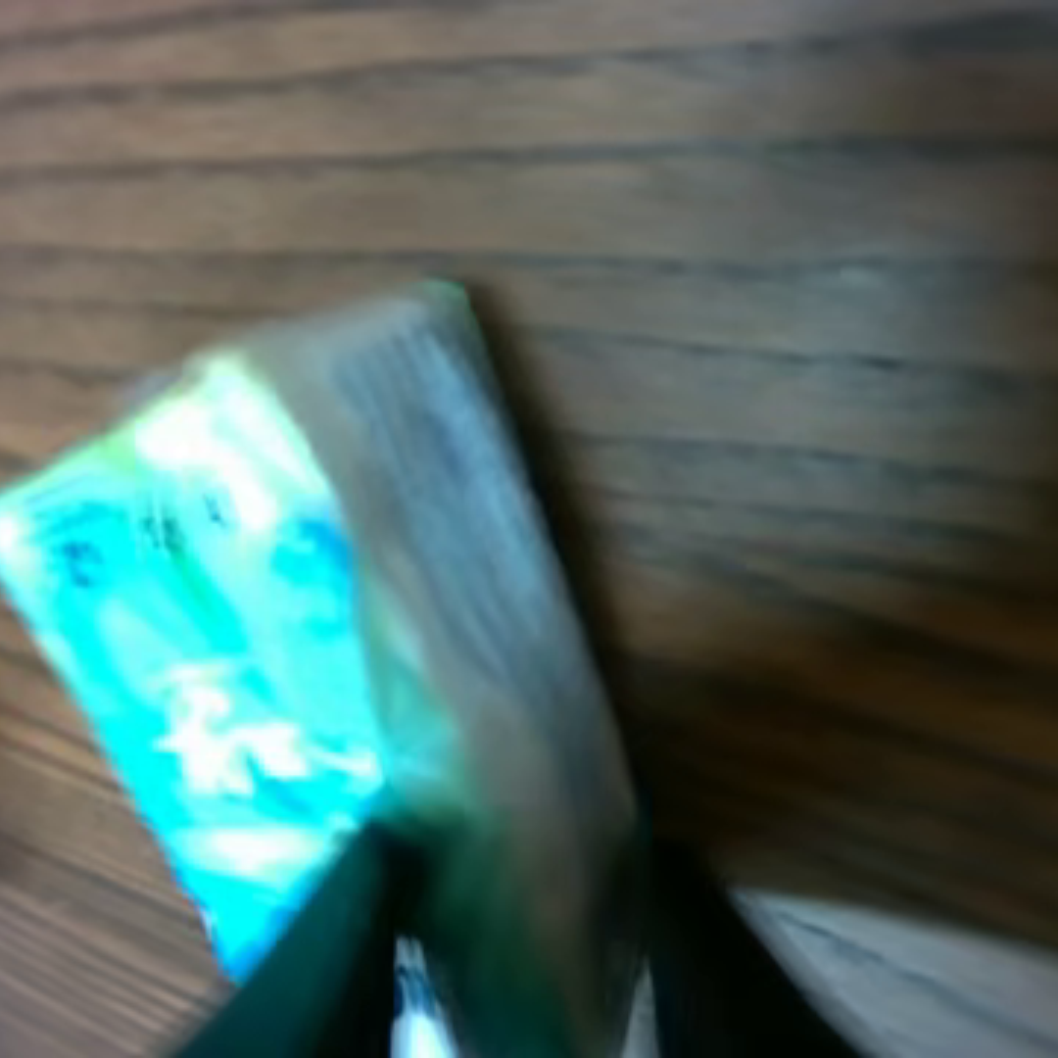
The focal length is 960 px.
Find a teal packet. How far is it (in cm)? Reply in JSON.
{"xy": [274, 568], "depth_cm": 7.6}
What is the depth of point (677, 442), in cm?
8.7
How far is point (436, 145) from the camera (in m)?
0.088
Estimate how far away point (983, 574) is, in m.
0.080
